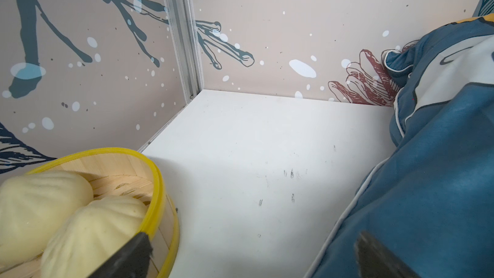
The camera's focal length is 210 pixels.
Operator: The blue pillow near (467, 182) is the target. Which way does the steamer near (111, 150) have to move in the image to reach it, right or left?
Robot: Right.
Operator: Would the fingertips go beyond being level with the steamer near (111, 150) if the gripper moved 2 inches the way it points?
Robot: No.
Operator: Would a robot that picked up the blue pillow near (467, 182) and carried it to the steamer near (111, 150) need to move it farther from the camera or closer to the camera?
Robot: Farther.
